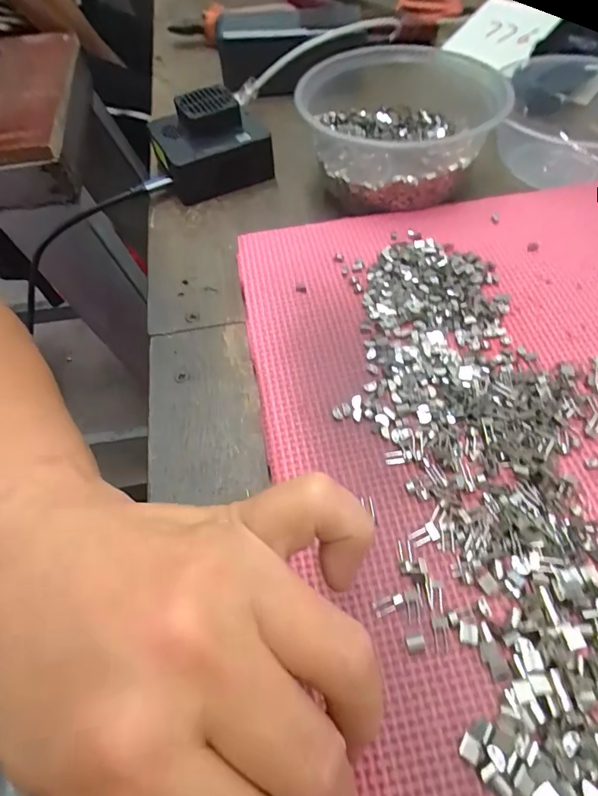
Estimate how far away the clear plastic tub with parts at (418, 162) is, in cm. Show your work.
Endpoints: (294, 101), (514, 101)
True size ≈ 15.8 cm
Size in pixels = 514 − 294 = 220 px
Focal length ≈ 460 px
Distance = focal length × true size / size in pixels = 460 × 15.8 / 220 = 33.0 cm
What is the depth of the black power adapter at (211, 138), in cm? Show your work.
Endpoints: (158, 165), (268, 130)
True size ≈ 8.9 cm
Size in pixels = √((268 − 158)² + (165 − 130)²) = 115 px
Distance = focal length × true size / size in pixels = 460 × 8.9 / 115 = 35.6 cm
